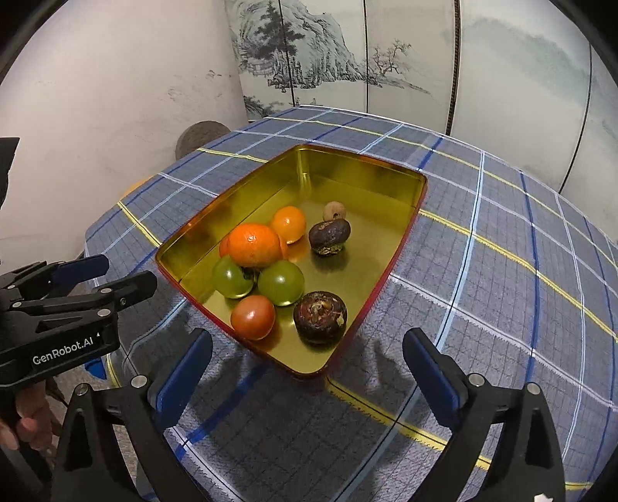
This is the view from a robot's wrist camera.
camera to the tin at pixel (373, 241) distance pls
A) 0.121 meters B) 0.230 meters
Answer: B
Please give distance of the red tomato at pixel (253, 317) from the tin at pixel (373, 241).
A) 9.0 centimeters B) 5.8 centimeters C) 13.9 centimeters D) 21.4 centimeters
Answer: C
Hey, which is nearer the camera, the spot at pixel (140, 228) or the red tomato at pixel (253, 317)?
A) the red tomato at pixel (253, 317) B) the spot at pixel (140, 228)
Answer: A
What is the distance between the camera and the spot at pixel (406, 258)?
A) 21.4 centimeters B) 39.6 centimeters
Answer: A
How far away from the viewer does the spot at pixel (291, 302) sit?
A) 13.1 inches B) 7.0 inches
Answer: B
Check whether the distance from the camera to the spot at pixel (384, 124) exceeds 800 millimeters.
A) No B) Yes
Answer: A
